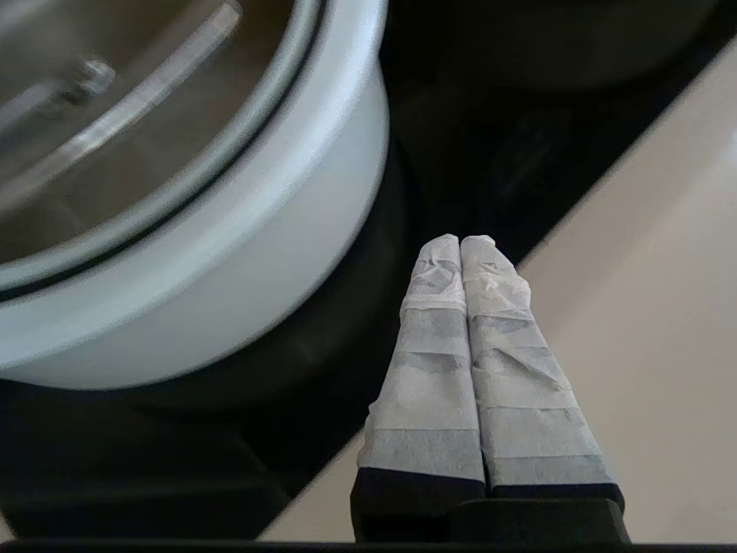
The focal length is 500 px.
The distance between the lens and the point at [15, 412] is 30.7 centimetres.
Seen from the camera, the point at [689, 107] lies at a depth of 33.3 centimetres.
The camera sees the point at [629, 170] at a depth of 32.2 centimetres.
